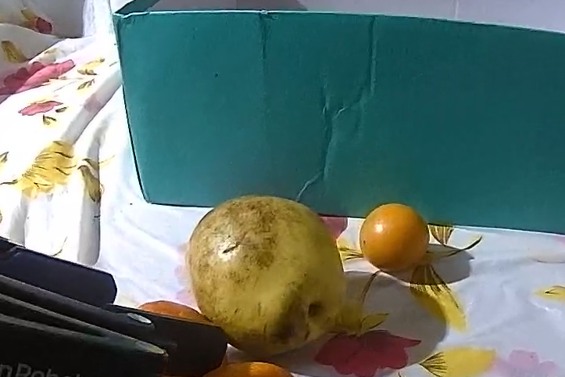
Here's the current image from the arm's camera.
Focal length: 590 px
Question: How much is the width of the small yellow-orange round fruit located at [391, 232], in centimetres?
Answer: Maybe 3.0 centimetres.

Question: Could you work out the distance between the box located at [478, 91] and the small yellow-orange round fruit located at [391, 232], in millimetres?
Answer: 73 millimetres or so.

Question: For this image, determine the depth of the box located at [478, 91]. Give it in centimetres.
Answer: 24.7 centimetres, roughly.

